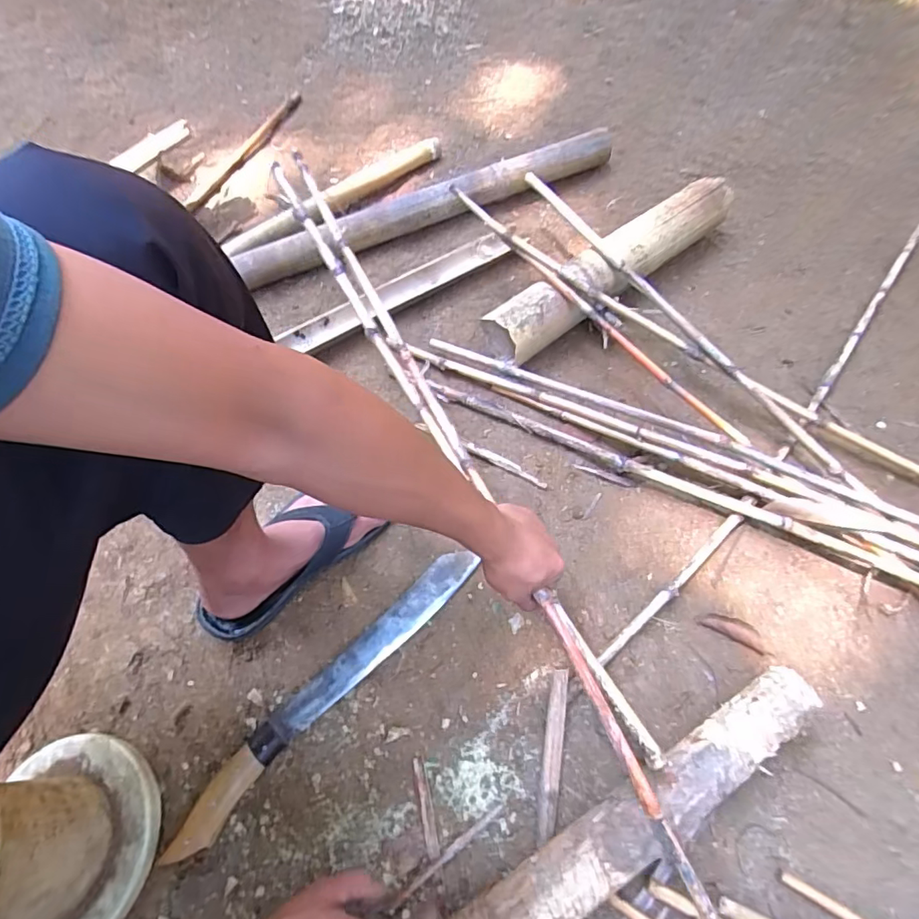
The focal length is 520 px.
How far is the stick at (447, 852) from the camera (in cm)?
53.7
